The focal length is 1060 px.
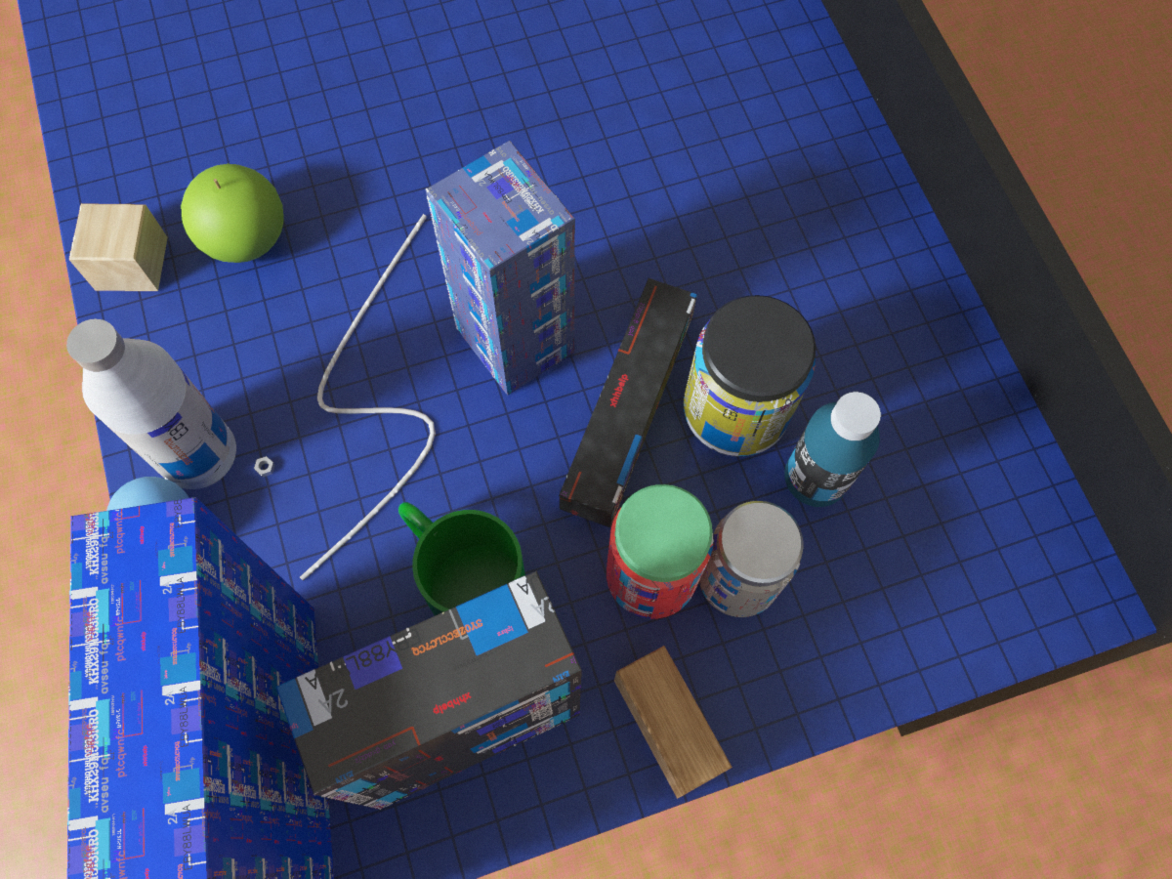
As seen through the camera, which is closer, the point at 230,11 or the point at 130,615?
the point at 130,615

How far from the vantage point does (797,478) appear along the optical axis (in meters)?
0.794

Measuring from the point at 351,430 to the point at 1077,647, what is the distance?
574 mm

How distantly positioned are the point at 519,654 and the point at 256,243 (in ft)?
1.483

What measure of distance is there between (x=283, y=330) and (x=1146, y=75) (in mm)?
1624

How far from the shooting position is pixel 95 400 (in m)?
0.683

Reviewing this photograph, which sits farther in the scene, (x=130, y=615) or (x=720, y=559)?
(x=720, y=559)

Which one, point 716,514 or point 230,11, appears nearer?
point 716,514

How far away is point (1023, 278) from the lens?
817mm

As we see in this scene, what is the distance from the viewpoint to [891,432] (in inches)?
33.14

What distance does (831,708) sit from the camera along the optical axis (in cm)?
76.3

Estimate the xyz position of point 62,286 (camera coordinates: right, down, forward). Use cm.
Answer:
(-81.3, -23.7, 164.3)

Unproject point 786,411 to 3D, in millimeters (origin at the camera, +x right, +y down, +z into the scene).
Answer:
(144, -20, 761)

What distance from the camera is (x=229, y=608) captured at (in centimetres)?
56.8

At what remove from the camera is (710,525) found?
2.252ft

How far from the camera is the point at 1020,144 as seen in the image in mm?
1760

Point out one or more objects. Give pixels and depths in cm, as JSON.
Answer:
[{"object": "bottle", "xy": [151, 405], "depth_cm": 69.1}]

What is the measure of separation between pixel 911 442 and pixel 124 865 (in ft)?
2.032
